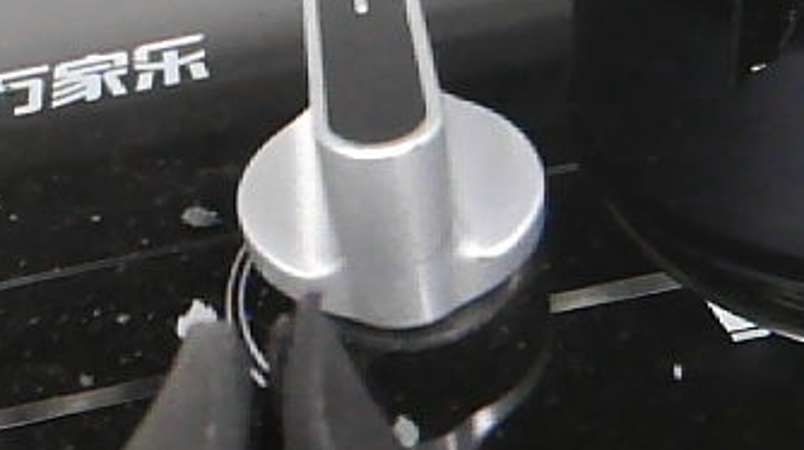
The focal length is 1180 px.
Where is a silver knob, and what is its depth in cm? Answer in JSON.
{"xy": [383, 176], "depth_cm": 13.7}
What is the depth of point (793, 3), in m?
0.202
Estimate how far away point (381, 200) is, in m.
0.138
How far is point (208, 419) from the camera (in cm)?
9.0
